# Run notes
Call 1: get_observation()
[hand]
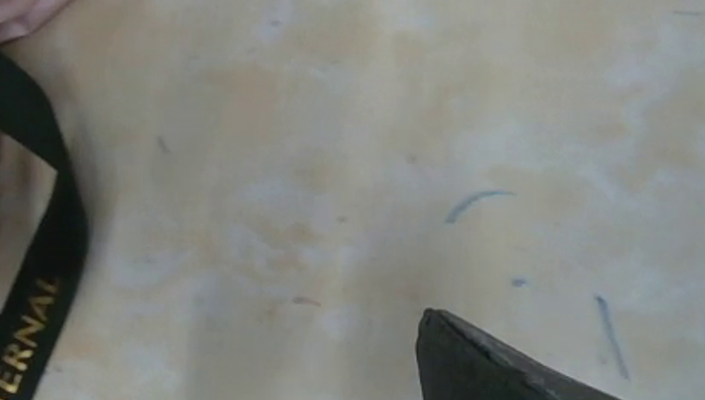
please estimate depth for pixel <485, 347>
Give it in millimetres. Relative to the camera, pixel <485, 347> sits at a depth of 125 mm.
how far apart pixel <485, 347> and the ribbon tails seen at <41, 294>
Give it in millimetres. Taking depth into account, pixel <485, 347> and the ribbon tails seen at <41, 294> are 175 mm apart.
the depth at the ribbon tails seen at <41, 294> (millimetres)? In this image, the depth of the ribbon tails seen at <41, 294> is roughly 242 mm.
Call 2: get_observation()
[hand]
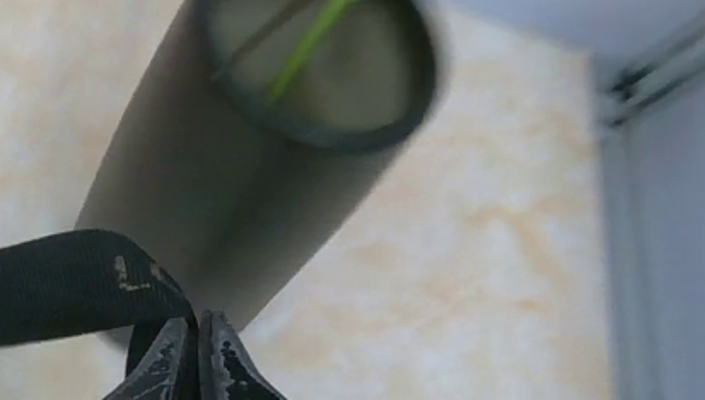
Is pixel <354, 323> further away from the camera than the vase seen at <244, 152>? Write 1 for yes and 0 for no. 1
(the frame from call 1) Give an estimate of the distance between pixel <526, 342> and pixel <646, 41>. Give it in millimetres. The actual distance between pixel <526, 342> and pixel <646, 41> is close to 98 mm.
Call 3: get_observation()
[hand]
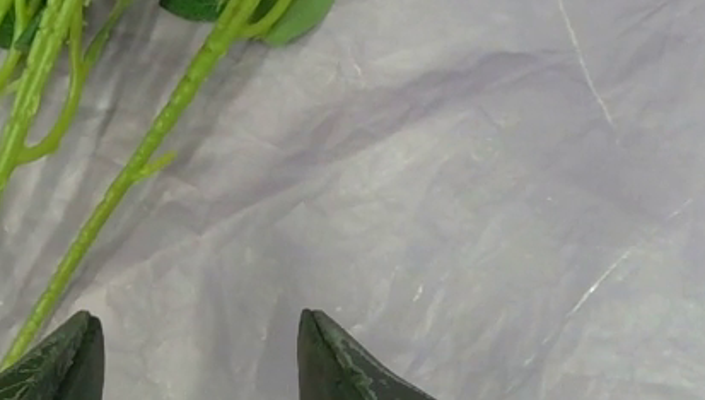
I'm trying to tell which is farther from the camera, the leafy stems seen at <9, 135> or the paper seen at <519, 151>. Looking at the leafy stems seen at <9, 135> and the paper seen at <519, 151>, the one further back is the paper.
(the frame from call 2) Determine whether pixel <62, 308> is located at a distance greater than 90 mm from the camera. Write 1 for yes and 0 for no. 1
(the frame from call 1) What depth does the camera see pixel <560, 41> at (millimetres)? From where the picture was taken, pixel <560, 41> is about 246 mm away.
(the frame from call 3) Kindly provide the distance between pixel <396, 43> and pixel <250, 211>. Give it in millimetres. Measured point to point, pixel <396, 43> and pixel <250, 211> are 67 mm apart.
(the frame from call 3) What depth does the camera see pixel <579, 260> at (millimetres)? Pixel <579, 260> lies at roughly 220 mm from the camera.
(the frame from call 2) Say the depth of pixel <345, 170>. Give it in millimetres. The range from the camera to pixel <345, 170> is 196 mm.
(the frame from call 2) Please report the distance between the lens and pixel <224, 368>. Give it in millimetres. Looking through the camera, pixel <224, 368> is about 106 mm away.
